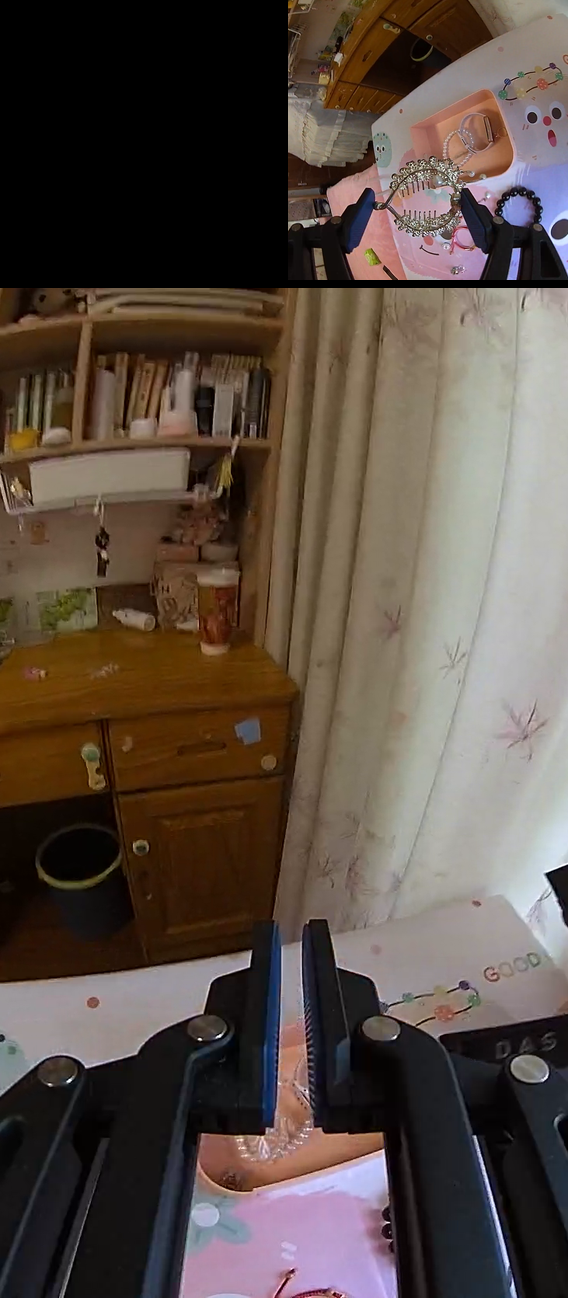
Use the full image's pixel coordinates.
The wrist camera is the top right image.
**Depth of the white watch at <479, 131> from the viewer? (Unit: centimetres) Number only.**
25.2

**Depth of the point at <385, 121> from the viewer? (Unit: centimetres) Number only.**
45.0

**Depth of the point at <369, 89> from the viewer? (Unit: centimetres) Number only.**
96.4

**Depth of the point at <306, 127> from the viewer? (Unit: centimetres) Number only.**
105.4

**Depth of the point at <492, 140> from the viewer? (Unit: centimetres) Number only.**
22.1

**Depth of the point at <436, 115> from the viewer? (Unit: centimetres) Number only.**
26.5

